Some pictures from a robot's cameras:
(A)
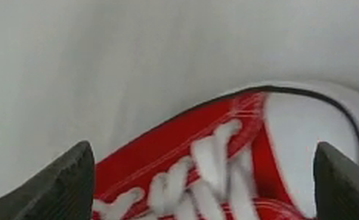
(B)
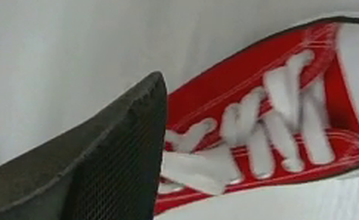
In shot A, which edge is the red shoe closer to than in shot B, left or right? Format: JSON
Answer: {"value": "left"}
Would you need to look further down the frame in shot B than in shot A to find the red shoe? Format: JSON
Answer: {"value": "no"}
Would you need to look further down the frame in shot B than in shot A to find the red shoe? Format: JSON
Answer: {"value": "no"}
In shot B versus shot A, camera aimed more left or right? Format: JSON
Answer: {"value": "left"}
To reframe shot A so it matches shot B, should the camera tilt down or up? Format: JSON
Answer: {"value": "down"}
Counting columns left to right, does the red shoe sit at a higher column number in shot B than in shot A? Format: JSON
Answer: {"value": "yes"}
